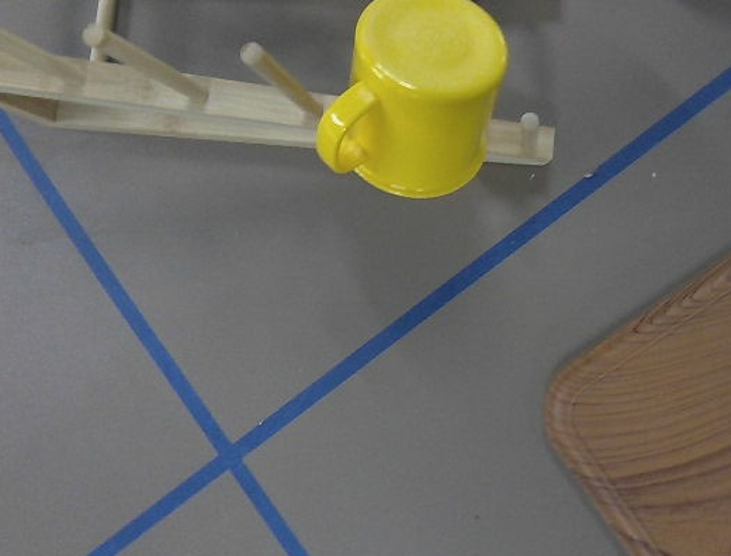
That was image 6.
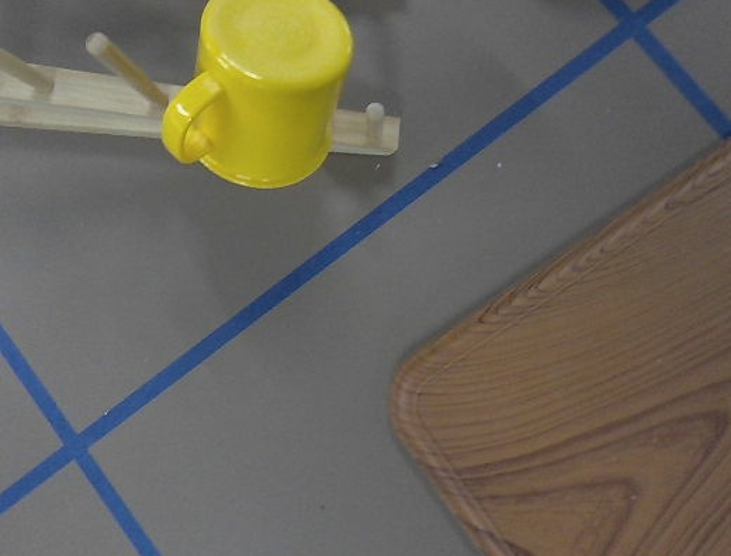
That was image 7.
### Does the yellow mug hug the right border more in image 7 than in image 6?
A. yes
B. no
B

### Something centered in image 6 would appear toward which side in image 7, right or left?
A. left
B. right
A

